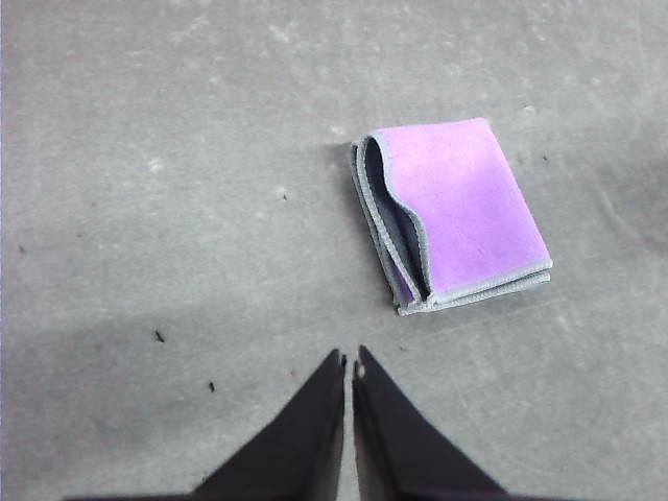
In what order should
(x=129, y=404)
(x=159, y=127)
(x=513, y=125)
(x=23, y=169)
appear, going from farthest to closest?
(x=513, y=125), (x=159, y=127), (x=23, y=169), (x=129, y=404)

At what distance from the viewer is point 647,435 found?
31.2 cm

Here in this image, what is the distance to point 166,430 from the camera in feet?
0.789

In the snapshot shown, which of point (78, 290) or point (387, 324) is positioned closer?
point (78, 290)

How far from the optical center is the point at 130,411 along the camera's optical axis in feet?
0.785

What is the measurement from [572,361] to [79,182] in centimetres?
33.0

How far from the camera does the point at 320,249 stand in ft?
0.992

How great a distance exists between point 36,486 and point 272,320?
5.28 inches

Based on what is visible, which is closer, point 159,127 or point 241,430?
point 241,430

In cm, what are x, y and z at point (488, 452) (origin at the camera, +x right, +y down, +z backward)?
(8.3, 11.9, -27.9)

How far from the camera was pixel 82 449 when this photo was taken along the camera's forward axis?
0.748 ft

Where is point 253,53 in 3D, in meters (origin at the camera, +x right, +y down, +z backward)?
(-0.069, -0.144, -0.350)

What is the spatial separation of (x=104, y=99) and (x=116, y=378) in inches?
6.93

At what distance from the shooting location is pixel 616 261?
0.363m

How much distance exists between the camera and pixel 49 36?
1.024ft

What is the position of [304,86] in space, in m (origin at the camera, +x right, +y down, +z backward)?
(-0.032, -0.121, -0.351)

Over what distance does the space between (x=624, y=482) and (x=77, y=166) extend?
38.4cm

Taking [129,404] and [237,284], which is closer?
[129,404]

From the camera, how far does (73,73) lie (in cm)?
30.6

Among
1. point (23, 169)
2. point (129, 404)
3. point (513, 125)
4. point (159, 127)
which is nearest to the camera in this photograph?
point (129, 404)

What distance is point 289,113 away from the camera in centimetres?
33.8

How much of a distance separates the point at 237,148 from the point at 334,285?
0.368 ft

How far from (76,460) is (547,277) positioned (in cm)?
29.9
